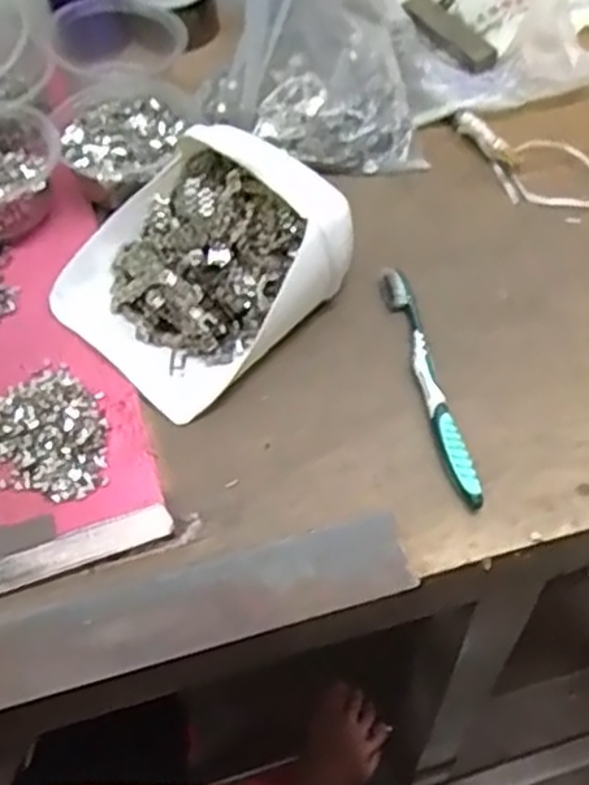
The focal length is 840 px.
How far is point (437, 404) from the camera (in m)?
0.531
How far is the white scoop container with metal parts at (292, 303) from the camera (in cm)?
55.9
